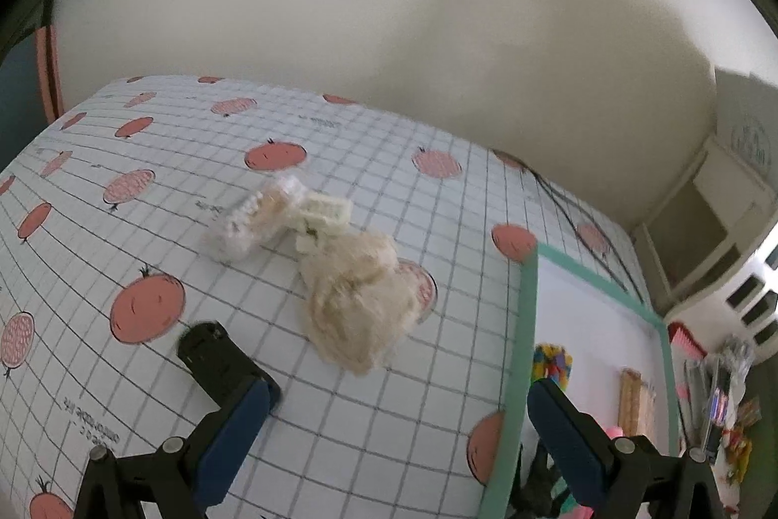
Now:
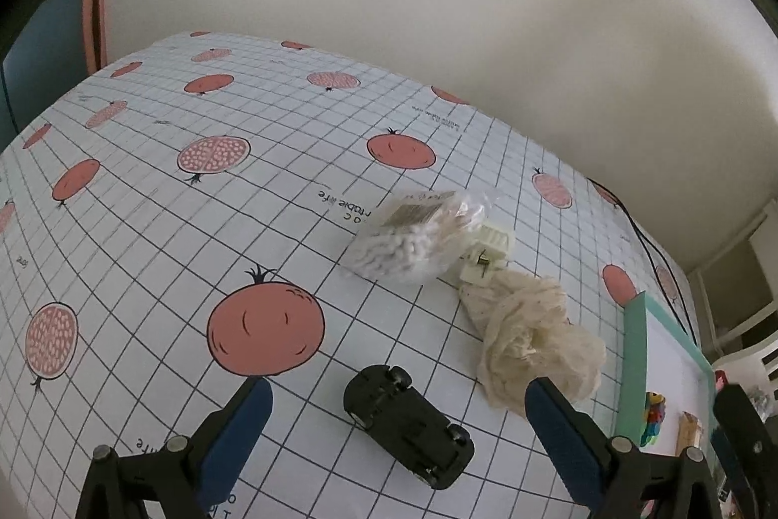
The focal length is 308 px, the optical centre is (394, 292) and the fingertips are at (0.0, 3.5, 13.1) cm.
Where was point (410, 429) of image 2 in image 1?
[222, 370]
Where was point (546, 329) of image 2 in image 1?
[362, 280]
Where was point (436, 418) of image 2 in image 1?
[241, 360]
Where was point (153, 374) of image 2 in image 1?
[77, 350]
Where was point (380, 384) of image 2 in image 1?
[202, 335]
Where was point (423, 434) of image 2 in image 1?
[228, 372]
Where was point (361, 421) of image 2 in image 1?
[189, 367]
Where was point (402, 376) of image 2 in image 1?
[219, 329]
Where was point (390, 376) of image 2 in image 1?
[211, 329]
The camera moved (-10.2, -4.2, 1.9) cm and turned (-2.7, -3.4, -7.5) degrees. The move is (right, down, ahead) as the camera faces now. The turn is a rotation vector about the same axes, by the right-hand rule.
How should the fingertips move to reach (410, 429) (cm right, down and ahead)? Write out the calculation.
In image 1: (222, 370)
Lens distortion: too large to triangulate
Estimated depth ≈ 14.1 cm
Right of the camera ≈ 0.8 cm
Down from the camera ≈ 6.7 cm
From the fingertips = (right, down, depth) - fingertips = (0.8, 6.7, 14.1) - (0.0, 3.5, 13.1) = (0.8, 3.2, 1.0) cm
Between the fingers? no
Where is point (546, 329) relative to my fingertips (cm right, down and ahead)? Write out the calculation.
In image 1: (362, 280)
Lens distortion: too large to triangulate
Estimated depth ≈ 17.2 cm
Right of the camera ≈ 9.4 cm
Down from the camera ≈ 2.3 cm
From the fingertips = (right, down, depth) - fingertips = (9.4, 2.3, 17.2) - (0.0, 3.5, 13.1) = (9.4, -1.2, 4.1) cm
Between the fingers? no
